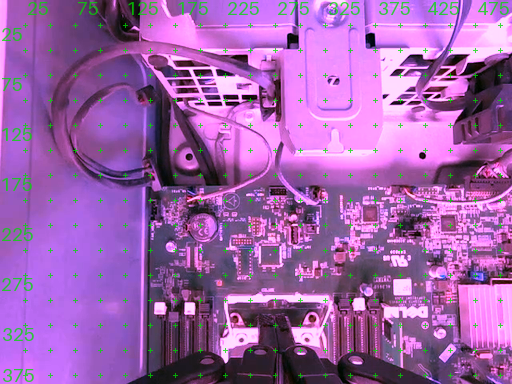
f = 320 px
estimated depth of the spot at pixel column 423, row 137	25.1 centimeters
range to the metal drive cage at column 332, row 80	15.6 centimeters
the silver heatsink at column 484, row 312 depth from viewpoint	22.0 centimeters
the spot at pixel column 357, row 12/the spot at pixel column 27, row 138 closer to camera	The spot at pixel column 27, row 138
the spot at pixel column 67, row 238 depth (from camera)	13.6 centimeters
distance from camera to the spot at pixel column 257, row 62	16.9 centimeters
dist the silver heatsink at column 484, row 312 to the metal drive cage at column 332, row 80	19.7 centimeters
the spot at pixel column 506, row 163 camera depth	22.5 centimeters
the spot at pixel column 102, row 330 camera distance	16.6 centimeters
